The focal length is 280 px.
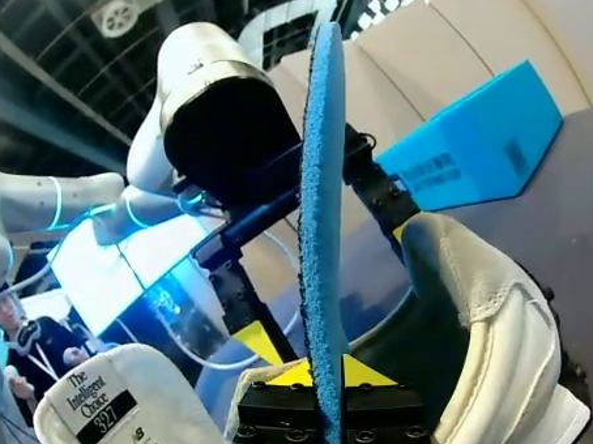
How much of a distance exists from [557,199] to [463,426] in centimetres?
28.7

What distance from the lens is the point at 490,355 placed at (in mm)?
57

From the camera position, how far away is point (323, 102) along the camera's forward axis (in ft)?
0.264

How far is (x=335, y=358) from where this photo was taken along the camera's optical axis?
2.99 inches

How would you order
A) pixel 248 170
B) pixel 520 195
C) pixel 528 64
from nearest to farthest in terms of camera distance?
pixel 248 170 < pixel 520 195 < pixel 528 64

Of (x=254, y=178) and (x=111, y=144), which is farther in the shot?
(x=111, y=144)

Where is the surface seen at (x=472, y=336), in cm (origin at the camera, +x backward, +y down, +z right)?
(-6.3, 3.2, 5.1)

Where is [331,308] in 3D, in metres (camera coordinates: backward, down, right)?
(-0.078, 0.026, 0.010)

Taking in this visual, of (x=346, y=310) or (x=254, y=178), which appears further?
(x=346, y=310)

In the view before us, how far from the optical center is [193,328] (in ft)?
6.193

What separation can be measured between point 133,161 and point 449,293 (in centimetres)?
33.1

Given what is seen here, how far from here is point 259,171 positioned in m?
0.165

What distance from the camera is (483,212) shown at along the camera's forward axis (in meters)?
0.312

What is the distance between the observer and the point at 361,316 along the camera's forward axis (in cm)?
33.2

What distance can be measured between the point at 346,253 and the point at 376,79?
6.127 ft

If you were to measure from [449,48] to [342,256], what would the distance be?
7.012 feet

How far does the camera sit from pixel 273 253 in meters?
1.859

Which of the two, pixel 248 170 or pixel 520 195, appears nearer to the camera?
pixel 248 170

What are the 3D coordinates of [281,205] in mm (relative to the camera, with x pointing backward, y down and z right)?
(-176, -10, -10)

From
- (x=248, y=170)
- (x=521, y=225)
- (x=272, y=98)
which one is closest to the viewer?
(x=272, y=98)

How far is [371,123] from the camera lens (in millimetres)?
1810

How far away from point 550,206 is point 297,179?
26.5cm

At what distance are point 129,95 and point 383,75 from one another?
472.4 cm
